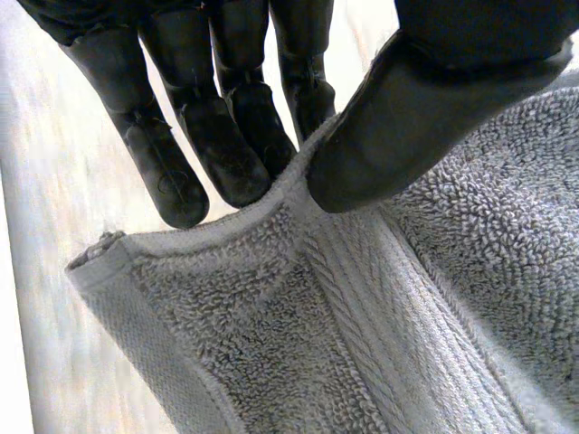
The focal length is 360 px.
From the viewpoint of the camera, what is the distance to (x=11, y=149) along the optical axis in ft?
1.620

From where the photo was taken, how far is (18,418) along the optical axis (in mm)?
423

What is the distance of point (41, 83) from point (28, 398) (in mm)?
430

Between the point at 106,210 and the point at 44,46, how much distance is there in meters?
0.266

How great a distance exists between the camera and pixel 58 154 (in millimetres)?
502

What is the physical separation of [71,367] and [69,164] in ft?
0.911

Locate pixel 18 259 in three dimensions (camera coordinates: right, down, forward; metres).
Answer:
(-0.365, 0.054, 0.472)

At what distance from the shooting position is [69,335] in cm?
46.7

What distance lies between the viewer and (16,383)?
0.430m

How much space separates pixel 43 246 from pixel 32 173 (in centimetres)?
10.6

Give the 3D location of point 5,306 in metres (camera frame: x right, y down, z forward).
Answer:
(-0.354, 0.107, 0.438)

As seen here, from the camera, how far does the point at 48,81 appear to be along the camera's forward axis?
515mm

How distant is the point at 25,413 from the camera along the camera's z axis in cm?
43.3

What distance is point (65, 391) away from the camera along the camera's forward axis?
45.5 cm

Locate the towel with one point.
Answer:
[362,344]
